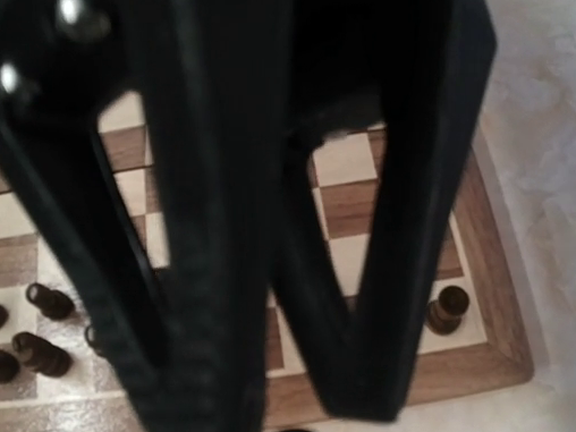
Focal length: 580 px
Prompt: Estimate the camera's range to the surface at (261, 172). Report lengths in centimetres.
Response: 6.5

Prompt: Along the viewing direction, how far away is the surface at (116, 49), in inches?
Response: 2.9

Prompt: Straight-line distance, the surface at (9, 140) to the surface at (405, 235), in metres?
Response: 0.065

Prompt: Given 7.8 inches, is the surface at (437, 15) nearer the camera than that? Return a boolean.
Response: true

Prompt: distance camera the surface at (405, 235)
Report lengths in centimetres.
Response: 9.4

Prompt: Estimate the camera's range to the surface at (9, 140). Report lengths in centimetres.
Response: 8.5

